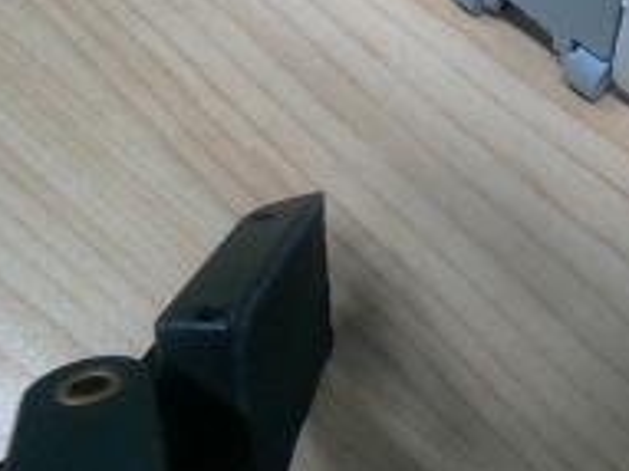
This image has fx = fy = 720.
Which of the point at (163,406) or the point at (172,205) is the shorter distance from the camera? the point at (163,406)
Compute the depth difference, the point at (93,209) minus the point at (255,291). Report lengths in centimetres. 5.7 cm
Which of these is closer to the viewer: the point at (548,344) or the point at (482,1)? the point at (548,344)
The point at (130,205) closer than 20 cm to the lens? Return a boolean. true
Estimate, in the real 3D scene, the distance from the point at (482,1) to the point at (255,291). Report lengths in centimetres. 8.7 cm
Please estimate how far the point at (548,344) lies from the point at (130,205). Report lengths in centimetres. 7.3 cm
